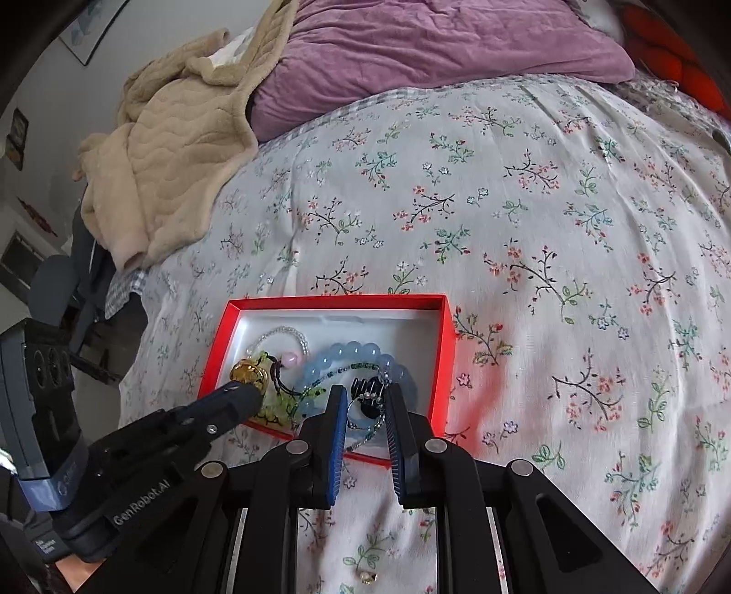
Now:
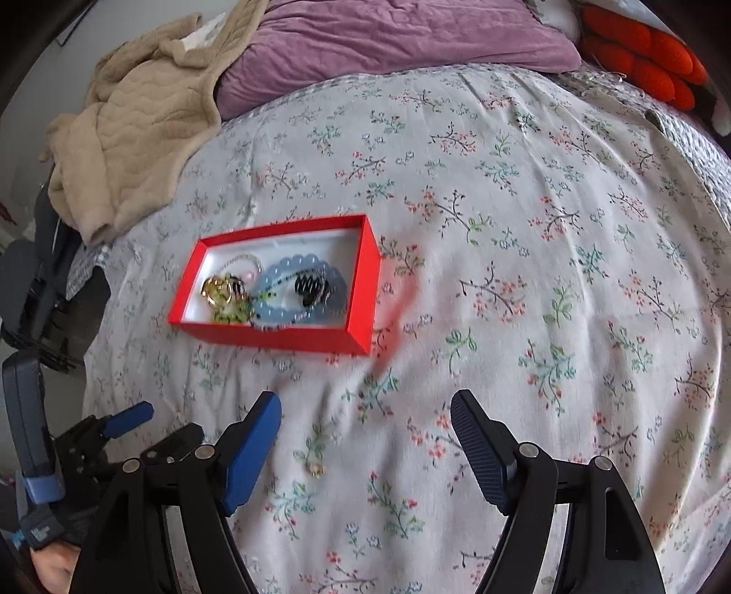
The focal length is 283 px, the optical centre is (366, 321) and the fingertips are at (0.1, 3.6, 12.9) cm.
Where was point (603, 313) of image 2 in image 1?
[693, 406]
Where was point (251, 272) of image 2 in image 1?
[294, 354]
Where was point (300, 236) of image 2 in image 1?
[356, 313]
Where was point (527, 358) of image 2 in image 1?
[614, 472]
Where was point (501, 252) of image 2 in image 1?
[599, 334]
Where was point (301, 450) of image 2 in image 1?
[352, 556]
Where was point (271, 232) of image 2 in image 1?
[318, 304]
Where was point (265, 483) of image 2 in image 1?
[310, 582]
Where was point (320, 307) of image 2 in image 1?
[383, 418]
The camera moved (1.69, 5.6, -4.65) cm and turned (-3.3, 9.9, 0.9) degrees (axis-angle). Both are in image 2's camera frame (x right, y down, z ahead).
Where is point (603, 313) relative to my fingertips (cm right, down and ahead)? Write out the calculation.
In image 1: (693, 406)
Lens distortion: too large to triangulate
Estimated depth ≈ 16.7 cm
Right of the camera ≈ 19.0 cm
Down from the camera ≈ -0.6 cm
Offset = (right, down, depth) - fingertips = (19.0, -0.6, 16.7) - (0.1, 3.6, 12.9) = (18.9, -4.2, 3.8) cm
Between the fingers? no
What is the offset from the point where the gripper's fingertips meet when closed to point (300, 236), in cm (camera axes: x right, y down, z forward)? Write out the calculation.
In image 1: (356, 313)
Lens distortion: too large to triangulate
Estimated depth ≈ 22.4 cm
Right of the camera ≈ -5.5 cm
Down from the camera ≈ -7.2 cm
Offset = (right, down, depth) - fingertips = (-5.5, -7.2, 22.4) - (0.1, 3.6, 12.9) = (-5.6, -10.8, 9.5) cm
Between the fingers? no
